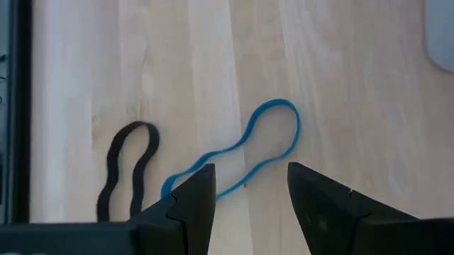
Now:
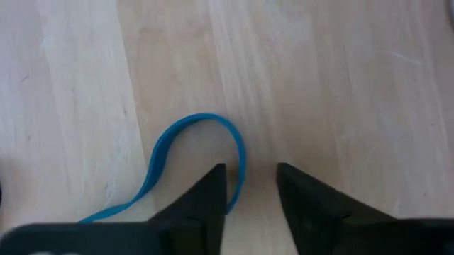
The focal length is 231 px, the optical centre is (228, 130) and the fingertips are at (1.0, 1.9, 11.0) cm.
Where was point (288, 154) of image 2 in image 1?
[325, 130]
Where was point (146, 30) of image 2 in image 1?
[249, 56]
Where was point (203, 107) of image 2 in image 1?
[278, 96]
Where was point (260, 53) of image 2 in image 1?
[312, 71]
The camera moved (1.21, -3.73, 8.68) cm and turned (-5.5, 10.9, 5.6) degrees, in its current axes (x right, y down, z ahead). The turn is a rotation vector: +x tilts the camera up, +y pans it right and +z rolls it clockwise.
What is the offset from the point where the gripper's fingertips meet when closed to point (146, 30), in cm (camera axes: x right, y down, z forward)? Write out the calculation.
Match in image 1: (249, 56)
Lens distortion: small
With the camera's turn undone = (249, 56) rotated by (5.5, -10.9, -5.6) degrees = (196, 31)
Shift in x = 196 - 146 = 50 px
Pixels from centre = 196 - 228 = -32 px
Depth = (focal length × move right - pixels from centre × move ahead) / shift = (231 × 1.21 - (-32) × 8.68) / 50 = (279.51 - (-277.76)) / 50 = 557.27 / 50 = 11.1 cm
Right of the camera = (x - centre x) × depth / focal length = (146 - 228) × 11.1 / 231 = -3.9 cm
Down from the camera = (y - centre y) × depth / focal length = (30 - 130) × 11.1 / 231 = -4.8 cm
Offset = (right, down, depth) - fingertips = (-3.9, -4.8, 11.1) - (1.0, 1.9, 11.0) = (-4.9, -6.7, 0.1) cm
Between the fingers? no
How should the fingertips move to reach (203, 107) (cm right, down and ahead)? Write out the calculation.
Match in image 1: (278, 96)
Lens distortion: small
With the camera's turn undone = (278, 96) rotated by (5.5, -10.9, -5.6) degrees = (229, 71)
Shift in y = 71 - 107 = -36 px
Pixels from centre = 71 - 130 = -59 px
Depth = (focal length × move down - pixels from centre × move ahead) / shift = (231 × (-3.73) - (-59) × 8.68) / (-36) = (-861.63 - (-512.12)) / (-36) = -349.51 / (-36) = 9.7 cm
Right of the camera = (x - centre x) × depth / focal length = (203 - 228) × 9.7 / 231 = -1.0 cm
Down from the camera = (y - centre y) × depth / focal length = (107 - 130) × 9.7 / 231 = -1.0 cm
Offset = (right, down, depth) - fingertips = (-1.0, -1.0, 9.7) - (1.0, 1.9, 11.0) = (-2.0, -2.9, -1.3) cm
Between the fingers? no
